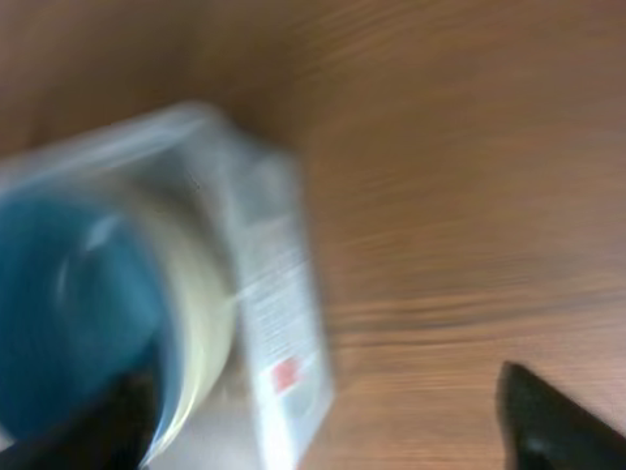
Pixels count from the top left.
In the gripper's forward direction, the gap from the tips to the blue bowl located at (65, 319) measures 18 cm.
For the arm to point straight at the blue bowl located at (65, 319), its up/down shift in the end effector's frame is 11 cm down.
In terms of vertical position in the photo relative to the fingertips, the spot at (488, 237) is further up.
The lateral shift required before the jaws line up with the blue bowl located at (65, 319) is 18 cm left.
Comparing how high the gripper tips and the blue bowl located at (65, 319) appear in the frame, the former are lower.
